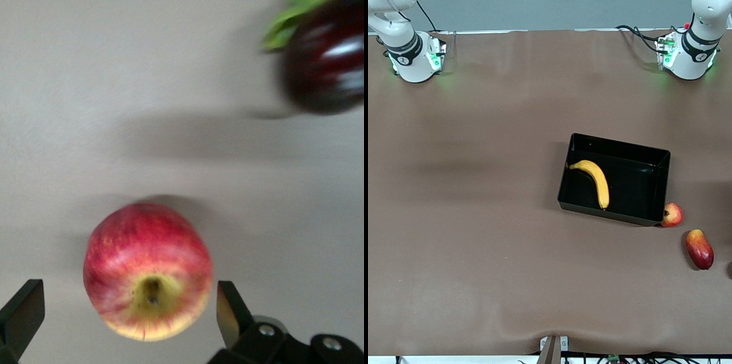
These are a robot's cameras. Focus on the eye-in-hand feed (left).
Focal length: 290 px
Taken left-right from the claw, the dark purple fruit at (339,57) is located 0.099 m to the right.
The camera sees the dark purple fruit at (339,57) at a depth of 0.135 m.
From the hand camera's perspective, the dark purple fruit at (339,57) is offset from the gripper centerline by 0.124 m up.
